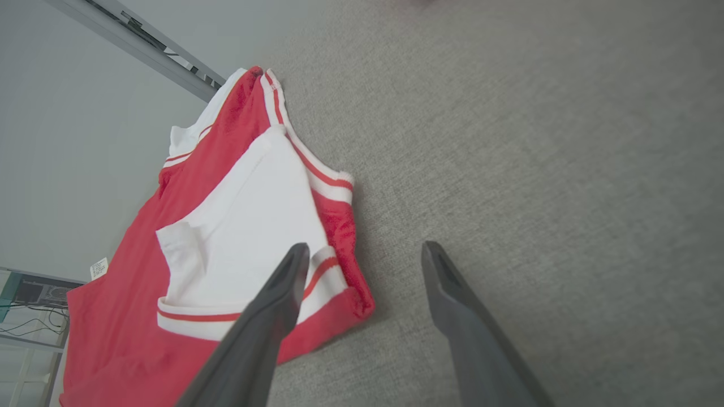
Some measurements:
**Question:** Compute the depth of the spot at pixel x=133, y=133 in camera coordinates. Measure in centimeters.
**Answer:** 65.2

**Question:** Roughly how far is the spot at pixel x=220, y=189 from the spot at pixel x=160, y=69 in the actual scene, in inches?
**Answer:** 22.3

